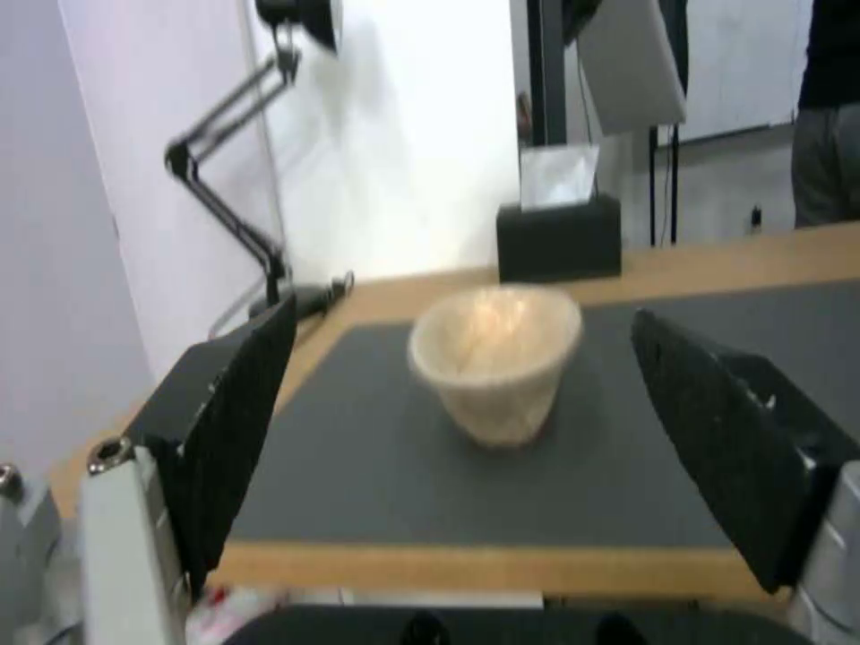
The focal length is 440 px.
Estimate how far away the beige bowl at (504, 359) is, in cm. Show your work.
Actual span ≈ 13.9 cm
Endpoints: (417, 321), (558, 383)
Span in the image = √((558 - 417)² + (383 - 321)²) = 154 px
Distance = focal length · actual span / span in the image = 440 · 13.9 / 154 = 39.7 cm
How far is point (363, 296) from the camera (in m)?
0.849
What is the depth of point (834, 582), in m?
0.069
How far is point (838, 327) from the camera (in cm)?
44.5
